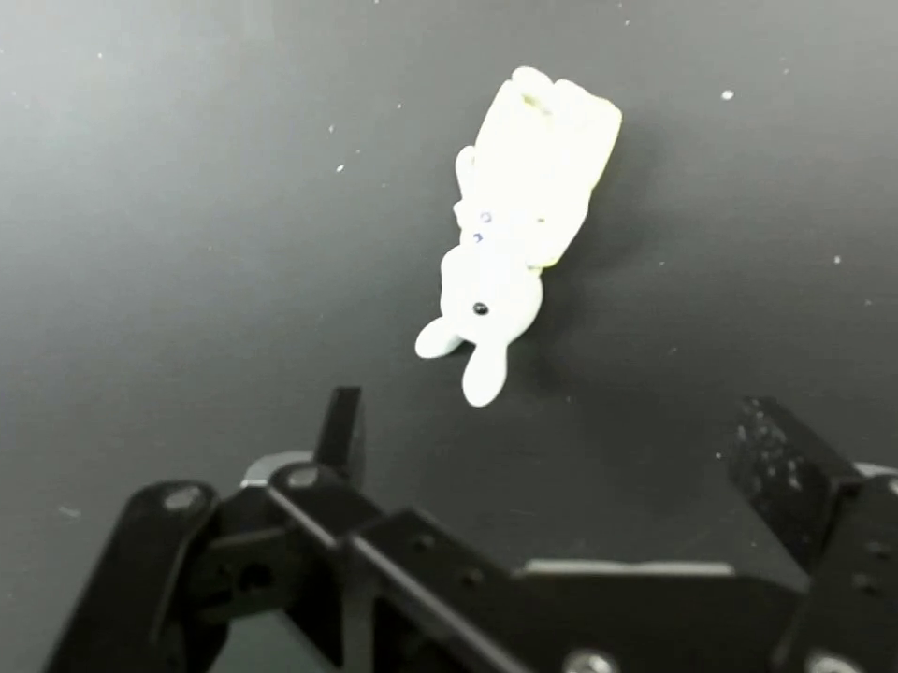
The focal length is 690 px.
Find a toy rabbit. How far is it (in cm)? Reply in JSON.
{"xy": [529, 166], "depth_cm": 19.4}
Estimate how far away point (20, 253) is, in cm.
25.7
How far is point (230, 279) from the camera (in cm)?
24.5
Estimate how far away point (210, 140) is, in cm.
23.1
